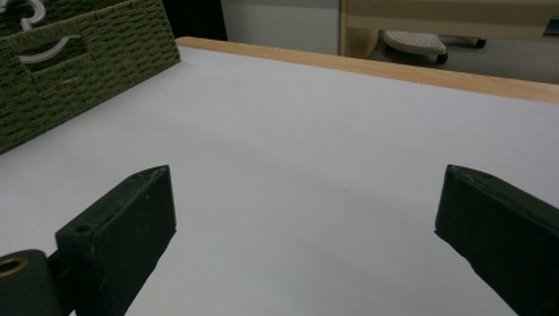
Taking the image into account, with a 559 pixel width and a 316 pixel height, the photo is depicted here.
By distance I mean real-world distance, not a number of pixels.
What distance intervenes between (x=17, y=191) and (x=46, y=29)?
21.5cm

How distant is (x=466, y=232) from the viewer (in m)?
0.081

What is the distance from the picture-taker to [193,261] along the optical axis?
22.3cm

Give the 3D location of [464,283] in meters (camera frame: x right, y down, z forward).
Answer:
(0.122, 0.083, 0.187)

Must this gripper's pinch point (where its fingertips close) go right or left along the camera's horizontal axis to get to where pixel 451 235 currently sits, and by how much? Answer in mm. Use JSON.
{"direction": "right", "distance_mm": 43}

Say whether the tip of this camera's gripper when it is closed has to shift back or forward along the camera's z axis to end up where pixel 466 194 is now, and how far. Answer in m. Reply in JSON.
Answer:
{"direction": "back", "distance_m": 0.032}

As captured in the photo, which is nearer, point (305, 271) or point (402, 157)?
point (305, 271)

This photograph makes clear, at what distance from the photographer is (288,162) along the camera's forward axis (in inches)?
11.73

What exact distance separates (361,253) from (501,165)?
0.164 m

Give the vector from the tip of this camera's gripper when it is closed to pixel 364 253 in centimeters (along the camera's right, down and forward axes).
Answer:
(5.5, 6.5, 10.0)

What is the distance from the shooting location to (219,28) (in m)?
1.522

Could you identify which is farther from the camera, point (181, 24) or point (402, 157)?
point (181, 24)

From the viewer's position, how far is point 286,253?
219mm

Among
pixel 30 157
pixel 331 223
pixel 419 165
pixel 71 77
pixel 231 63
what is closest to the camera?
pixel 331 223

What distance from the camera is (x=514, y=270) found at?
0.224 feet

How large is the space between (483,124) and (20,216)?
487 millimetres

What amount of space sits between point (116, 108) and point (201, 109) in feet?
0.465

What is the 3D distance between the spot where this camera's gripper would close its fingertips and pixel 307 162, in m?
0.184

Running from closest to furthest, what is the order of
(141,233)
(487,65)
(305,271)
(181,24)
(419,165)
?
(141,233)
(305,271)
(419,165)
(181,24)
(487,65)

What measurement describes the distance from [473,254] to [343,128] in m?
0.261

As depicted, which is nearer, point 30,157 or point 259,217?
point 259,217

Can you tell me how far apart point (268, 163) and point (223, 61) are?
30.6 centimetres

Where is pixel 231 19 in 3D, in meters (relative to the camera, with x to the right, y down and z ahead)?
(-0.276, -0.803, 1.653)

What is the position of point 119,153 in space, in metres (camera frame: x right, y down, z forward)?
(-0.193, -0.005, 0.344)

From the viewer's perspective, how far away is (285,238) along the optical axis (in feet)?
0.751

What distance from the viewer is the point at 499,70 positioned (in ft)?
5.091

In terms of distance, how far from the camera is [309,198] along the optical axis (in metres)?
0.258
